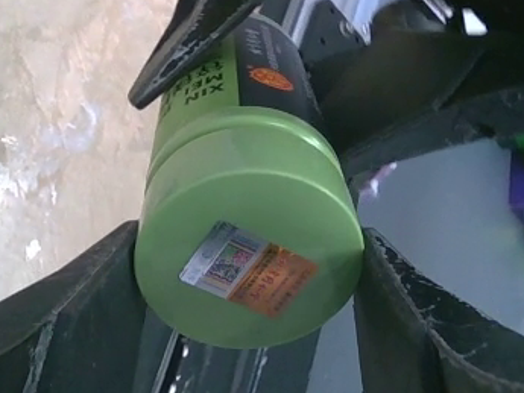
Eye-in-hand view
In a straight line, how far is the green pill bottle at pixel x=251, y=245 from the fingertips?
about 2.4 cm
